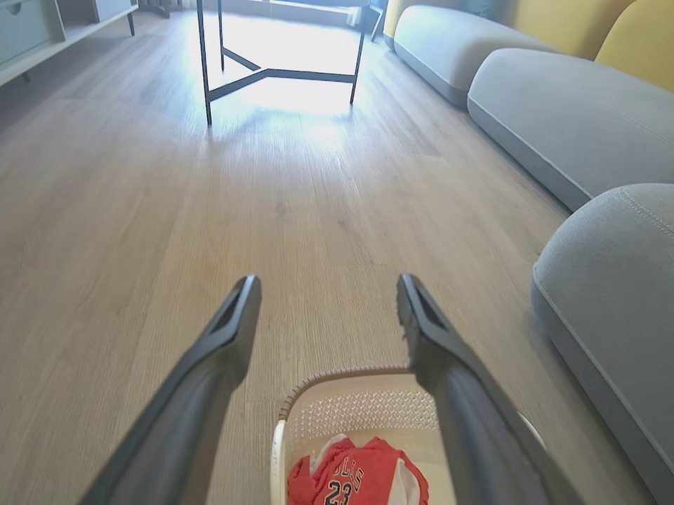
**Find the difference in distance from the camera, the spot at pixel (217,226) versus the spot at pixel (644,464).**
0.384m.

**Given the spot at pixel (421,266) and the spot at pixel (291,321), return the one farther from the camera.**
The spot at pixel (421,266).

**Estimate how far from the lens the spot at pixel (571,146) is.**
1.040m.

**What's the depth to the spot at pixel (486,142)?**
1.483m.

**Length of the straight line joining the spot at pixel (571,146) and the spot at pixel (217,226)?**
1.081m.

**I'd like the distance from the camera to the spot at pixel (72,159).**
1.010m.

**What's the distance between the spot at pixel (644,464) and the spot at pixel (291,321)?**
0.603m.

